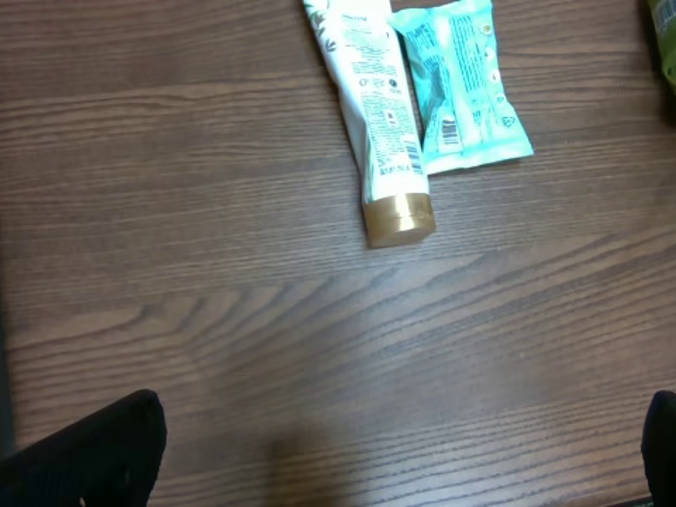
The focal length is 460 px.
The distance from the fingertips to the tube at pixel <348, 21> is 32 centimetres.
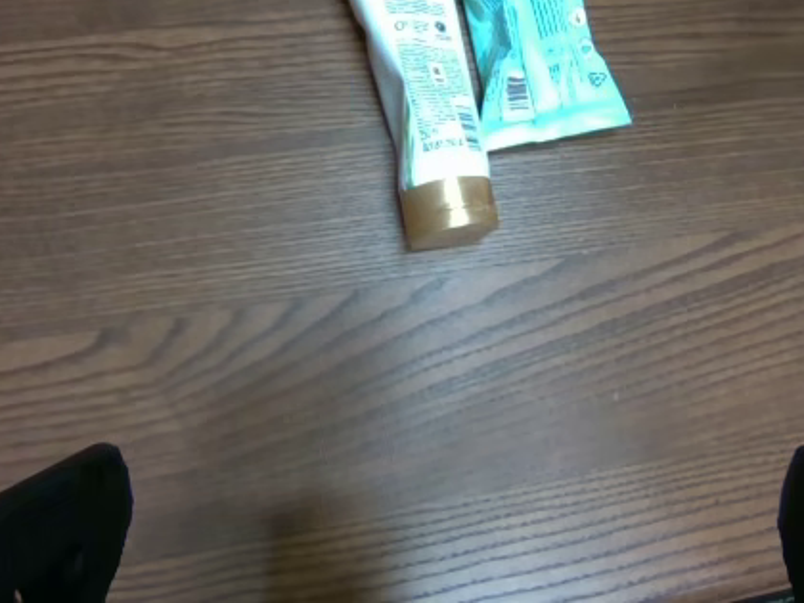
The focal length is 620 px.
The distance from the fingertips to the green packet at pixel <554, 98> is 28 centimetres.
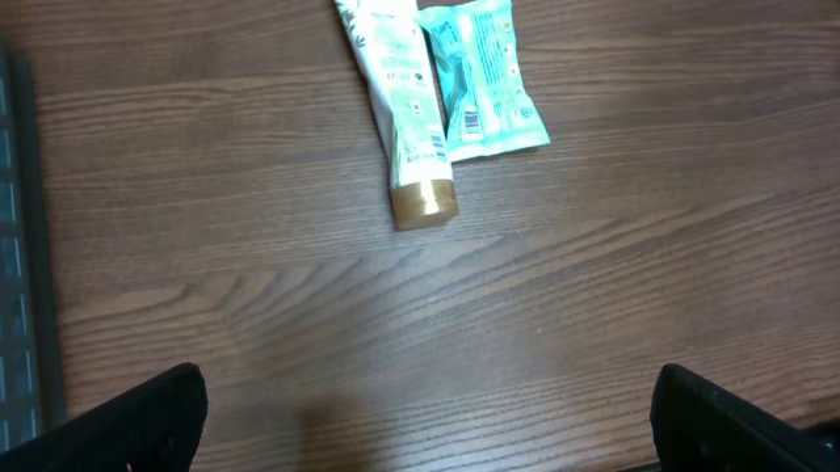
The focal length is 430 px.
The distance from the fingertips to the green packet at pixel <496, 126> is 28 centimetres.
